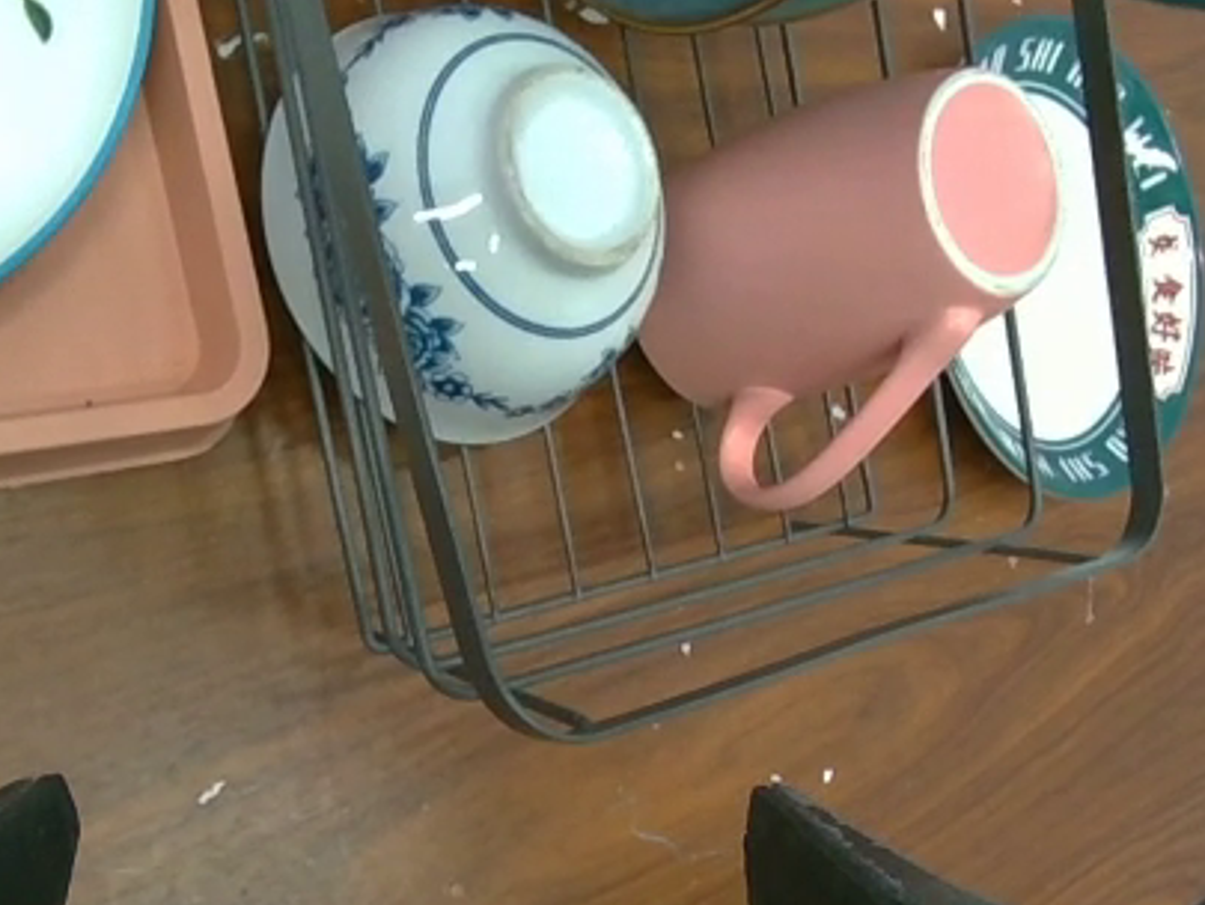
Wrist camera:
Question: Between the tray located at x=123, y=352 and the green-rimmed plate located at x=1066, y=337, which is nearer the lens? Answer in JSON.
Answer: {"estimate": "tray"}

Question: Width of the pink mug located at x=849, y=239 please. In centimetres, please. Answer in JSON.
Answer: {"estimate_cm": 11.8}

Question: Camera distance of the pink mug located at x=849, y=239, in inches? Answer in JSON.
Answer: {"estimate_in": 11.7}

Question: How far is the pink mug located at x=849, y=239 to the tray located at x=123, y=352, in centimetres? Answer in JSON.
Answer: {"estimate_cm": 18.6}

